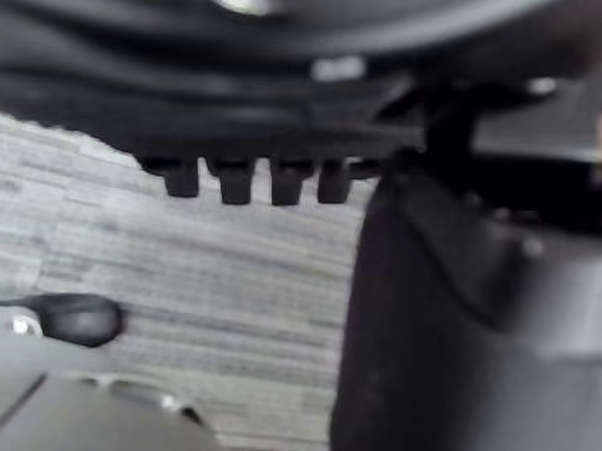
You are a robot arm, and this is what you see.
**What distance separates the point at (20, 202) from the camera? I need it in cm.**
roughly 49.3 cm

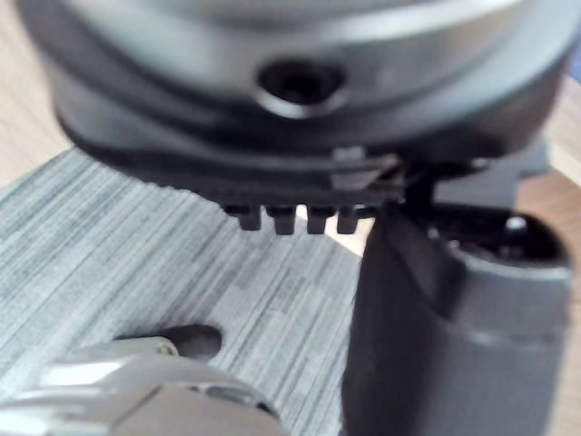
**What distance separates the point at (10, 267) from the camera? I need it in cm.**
roughly 47.1 cm

